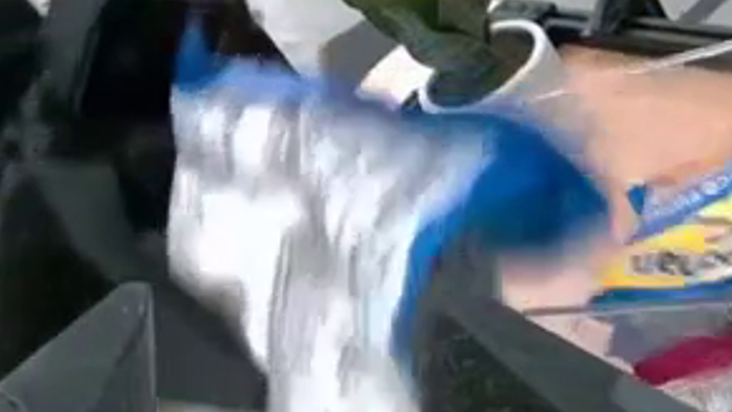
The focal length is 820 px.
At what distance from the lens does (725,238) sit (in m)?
0.381

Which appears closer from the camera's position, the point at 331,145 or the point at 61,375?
the point at 61,375

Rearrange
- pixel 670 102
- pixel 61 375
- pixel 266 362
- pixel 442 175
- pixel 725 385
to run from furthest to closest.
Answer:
pixel 670 102
pixel 725 385
pixel 266 362
pixel 442 175
pixel 61 375

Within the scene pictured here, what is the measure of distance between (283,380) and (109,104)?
10.2 centimetres

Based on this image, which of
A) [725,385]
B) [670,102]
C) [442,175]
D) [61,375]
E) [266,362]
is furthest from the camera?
[670,102]

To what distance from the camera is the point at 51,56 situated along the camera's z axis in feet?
0.728

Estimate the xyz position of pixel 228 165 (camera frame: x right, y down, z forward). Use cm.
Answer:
(-2.9, -0.9, 17.3)

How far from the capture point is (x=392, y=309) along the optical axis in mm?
141

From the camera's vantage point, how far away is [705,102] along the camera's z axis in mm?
559

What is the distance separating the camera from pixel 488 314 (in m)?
0.098

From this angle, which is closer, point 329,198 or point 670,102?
point 329,198

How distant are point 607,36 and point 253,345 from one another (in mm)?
531

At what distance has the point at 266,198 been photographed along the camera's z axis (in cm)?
16.5

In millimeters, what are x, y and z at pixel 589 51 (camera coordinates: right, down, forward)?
(162, -116, 654)

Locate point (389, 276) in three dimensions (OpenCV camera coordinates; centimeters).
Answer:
(0.3, 1.2, 14.1)

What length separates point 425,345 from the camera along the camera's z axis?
0.100 m

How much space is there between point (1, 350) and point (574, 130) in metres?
0.474

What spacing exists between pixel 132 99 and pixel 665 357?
0.629 ft

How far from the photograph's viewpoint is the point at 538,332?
9.3 centimetres

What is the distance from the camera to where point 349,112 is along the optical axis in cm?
15.8

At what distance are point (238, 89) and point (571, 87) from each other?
0.455 m

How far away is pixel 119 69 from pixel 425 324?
150 millimetres
